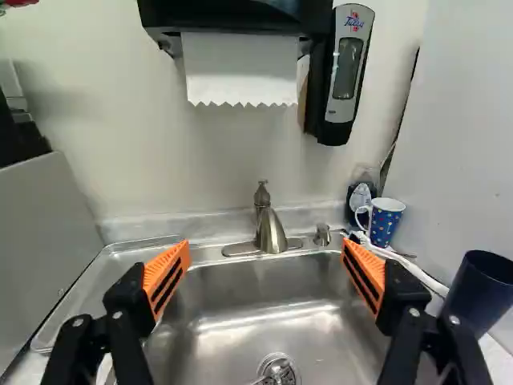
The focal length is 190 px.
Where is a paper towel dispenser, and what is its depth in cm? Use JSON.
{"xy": [164, 18], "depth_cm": 27.2}
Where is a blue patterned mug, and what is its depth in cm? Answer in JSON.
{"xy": [385, 210], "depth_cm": 54.3}
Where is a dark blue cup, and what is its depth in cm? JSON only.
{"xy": [479, 297], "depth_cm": 30.5}
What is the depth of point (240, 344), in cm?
54.9
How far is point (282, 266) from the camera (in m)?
0.595
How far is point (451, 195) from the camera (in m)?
0.434
